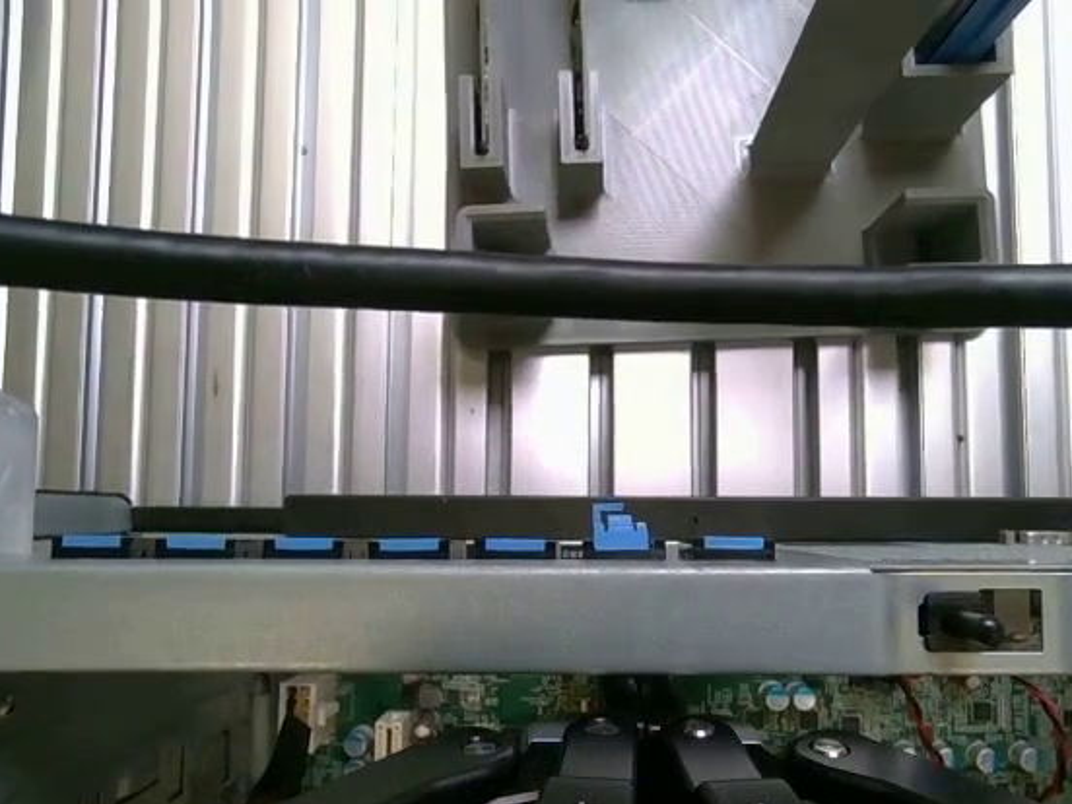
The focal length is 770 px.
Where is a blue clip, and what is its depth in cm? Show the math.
Location: (616, 533)
Edge pixels: (593, 527), (647, 527)
Size in pixels = 647 - 593 = 54 px
Physical size ~ 1.1 cm
Distance = focal length * physical size / size in pixels = 770 * 1.1 / 54 = 15.7 cm
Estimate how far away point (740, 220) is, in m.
0.291
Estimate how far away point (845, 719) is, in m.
0.266
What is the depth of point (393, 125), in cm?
30.2
